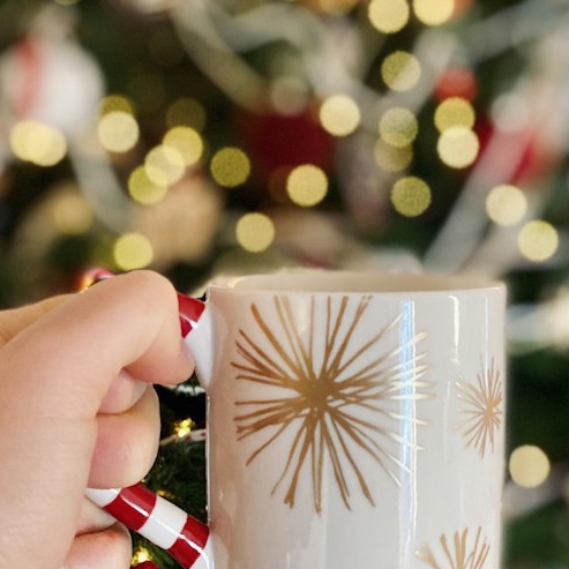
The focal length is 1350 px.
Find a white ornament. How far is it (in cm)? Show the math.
Position in the image: (50, 77)
Endpoints: (32, 27), (74, 133)
Apparent size = √((74 - 32)² + (133 - 27)²) = 114 px
Actual size ≈ 7.9 cm
Depth = focal length × actual size / apparent size = 1350 × 7.9 / 114 = 93.6 cm
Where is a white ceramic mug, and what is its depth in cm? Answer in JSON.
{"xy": [341, 481], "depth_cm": 36.3}
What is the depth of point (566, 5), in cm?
89.5
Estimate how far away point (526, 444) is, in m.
0.858
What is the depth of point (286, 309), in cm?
36.4
